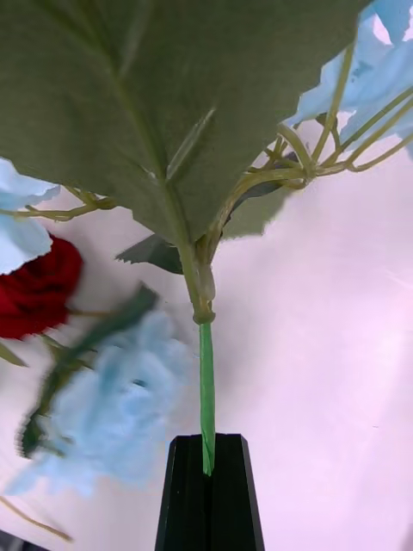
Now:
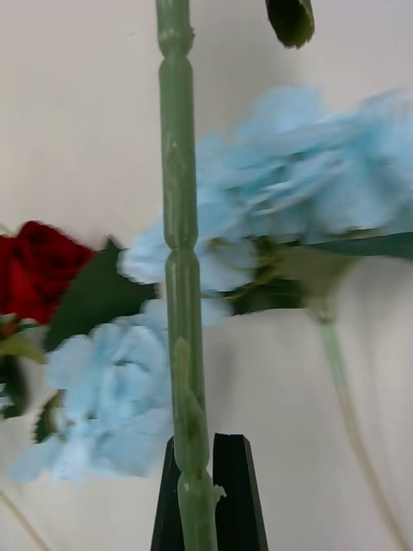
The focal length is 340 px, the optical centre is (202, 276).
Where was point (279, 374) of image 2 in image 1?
[278, 379]
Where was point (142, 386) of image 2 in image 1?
[148, 402]
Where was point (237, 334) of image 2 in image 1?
[240, 342]
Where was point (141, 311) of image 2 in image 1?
[140, 322]
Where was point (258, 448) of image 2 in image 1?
[251, 438]
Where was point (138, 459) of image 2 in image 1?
[145, 466]
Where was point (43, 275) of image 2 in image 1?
[23, 287]
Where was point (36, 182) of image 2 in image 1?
out of view
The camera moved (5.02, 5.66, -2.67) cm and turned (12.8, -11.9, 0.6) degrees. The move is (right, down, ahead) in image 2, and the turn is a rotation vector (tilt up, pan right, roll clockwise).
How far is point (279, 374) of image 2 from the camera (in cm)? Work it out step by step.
In image 1: (278, 379)
Lens distortion: small
With the camera's turn undone = (278, 379) rotated by (-12.8, 11.9, -0.6) degrees = (372, 481)
Disparity in y = 481 - 374 = 107 px
Pixels from centre = 481 - 276 = 205 px
Depth = (focal length * move down - pixels from centre * move ahead) / disparity = (340 * 5.66 - 205 * (-2.67)) / 107 = (1924.4 - (-547.35)) / 107 = 2471.75 / 107 = 23.1 cm
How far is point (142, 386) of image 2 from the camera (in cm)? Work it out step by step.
In image 1: (148, 402)
Lens distortion: small
With the camera's turn undone = (148, 402) rotated by (-12.8, 11.9, -0.6) degrees = (219, 496)
Disparity in y = 496 - 386 = 110 px
Pixels from centre = 496 - 276 = 220 px
Depth = (focal length * move down - pixels from centre * move ahead) / disparity = (340 * 5.66 - 220 * (-2.67)) / 110 = (1924.4 - (-587.4)) / 110 = 2511.8 / 110 = 22.8 cm
